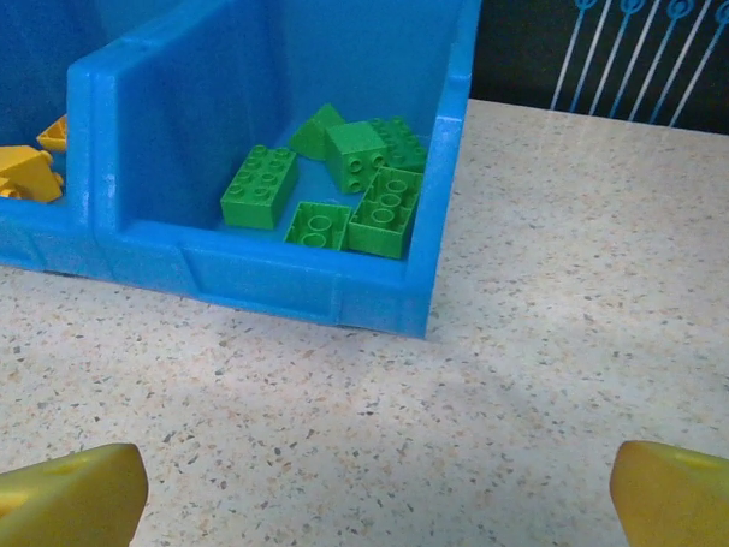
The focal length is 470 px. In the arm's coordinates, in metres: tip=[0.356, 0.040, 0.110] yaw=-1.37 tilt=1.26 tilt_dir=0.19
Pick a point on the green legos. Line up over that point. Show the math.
Green legos: at (356, 149)
Where the gripper would land: below the picture
Error right in the picture ~ -0.009 m
Error up in the picture ~ 0.242 m
Picture right, in the arm's axes = (cos(yaw), sin(yaw)) = (cos(-1.37), sin(-1.37)) = (0.199, -0.980)
Picture up, in the arm's axes = (-sin(yaw), cos(yaw)) = (0.980, 0.199)
Move = error right * picture right + error up * picture up = -0.009 * (0.199, -0.980) + 0.242 * (0.980, 0.199) = (0.235, 0.057) m
Target = tip + move = (0.356, 0.040) + (0.235, 0.057) = (0.591, 0.097) m
Distance to move = sqrt(0.235**2 + 0.057**2) = 0.242 m
Lined up before the move (within 0.02 m)? 0.242 >= 0.02, so no
